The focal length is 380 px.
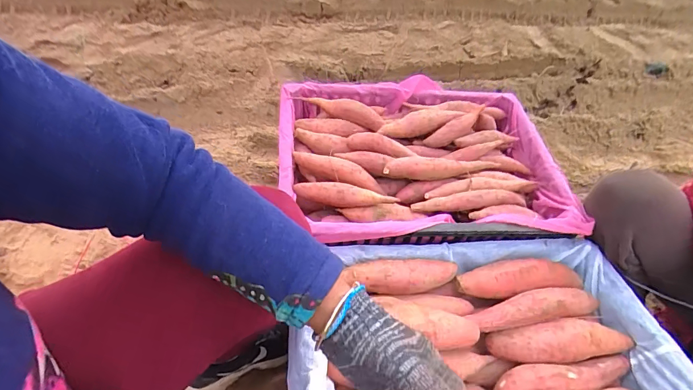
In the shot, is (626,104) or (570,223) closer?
(570,223)

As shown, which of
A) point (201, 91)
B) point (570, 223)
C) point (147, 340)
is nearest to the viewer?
point (147, 340)

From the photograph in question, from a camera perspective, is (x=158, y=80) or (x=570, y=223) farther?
(x=158, y=80)

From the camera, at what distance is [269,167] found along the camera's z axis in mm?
990

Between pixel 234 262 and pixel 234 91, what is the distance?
968 millimetres

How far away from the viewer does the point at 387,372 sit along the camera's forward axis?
27.7 centimetres

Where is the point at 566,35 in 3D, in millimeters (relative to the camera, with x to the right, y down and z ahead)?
(1107, -801, 1893)

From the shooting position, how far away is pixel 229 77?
119.8cm

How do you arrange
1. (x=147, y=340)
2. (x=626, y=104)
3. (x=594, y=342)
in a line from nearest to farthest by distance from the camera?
(x=147, y=340) → (x=594, y=342) → (x=626, y=104)

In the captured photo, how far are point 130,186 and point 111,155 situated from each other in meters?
0.03

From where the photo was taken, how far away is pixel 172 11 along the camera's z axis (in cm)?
135.1

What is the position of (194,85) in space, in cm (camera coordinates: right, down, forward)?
(-46.6, -33.6, 115.6)

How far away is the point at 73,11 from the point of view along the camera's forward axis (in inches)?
51.34

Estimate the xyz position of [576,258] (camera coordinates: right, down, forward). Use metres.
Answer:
(0.384, 0.106, 0.632)

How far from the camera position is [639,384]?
0.54 meters

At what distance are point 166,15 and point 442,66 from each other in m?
1.07

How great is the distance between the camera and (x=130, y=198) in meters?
0.28

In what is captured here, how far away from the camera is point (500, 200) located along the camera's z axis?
0.64m

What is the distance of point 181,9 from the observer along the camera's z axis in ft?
4.42

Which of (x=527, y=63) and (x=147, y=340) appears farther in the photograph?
(x=527, y=63)

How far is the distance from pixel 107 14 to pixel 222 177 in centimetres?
139.5

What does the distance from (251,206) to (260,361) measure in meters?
0.49

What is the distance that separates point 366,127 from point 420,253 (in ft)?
0.91
